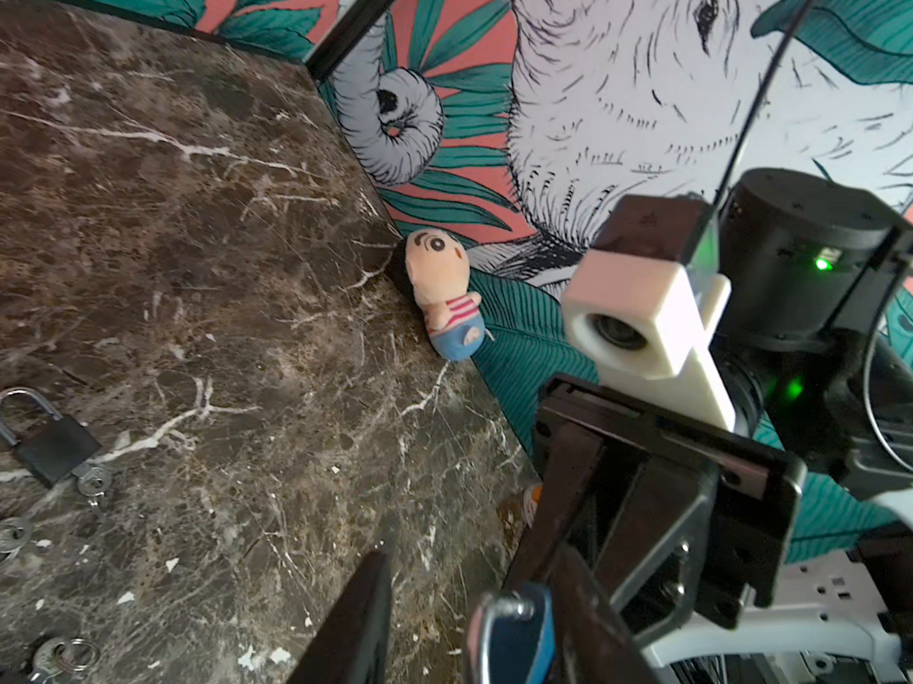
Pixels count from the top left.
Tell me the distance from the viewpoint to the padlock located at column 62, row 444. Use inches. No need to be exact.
11 inches
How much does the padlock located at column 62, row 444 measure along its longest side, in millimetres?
59 millimetres
